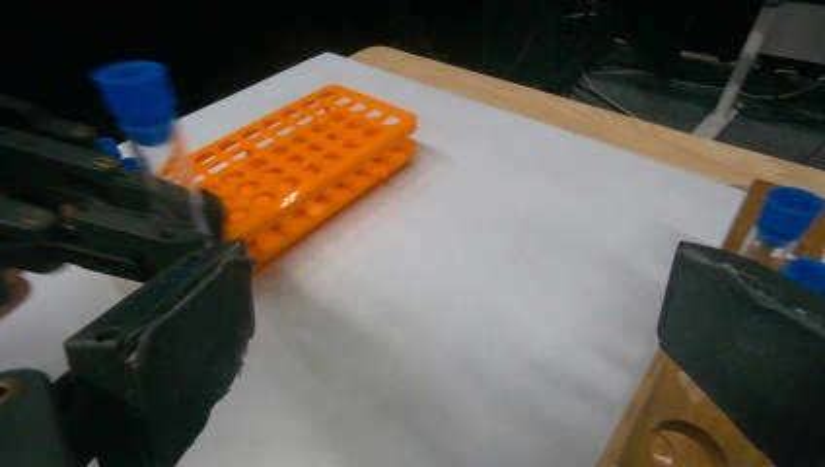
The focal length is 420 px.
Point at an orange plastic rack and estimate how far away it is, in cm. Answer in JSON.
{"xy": [286, 170], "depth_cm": 33.2}
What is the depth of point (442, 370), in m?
0.251
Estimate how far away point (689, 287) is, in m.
0.079
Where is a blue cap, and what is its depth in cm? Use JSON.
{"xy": [792, 209], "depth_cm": 14.9}
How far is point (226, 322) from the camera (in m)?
0.075
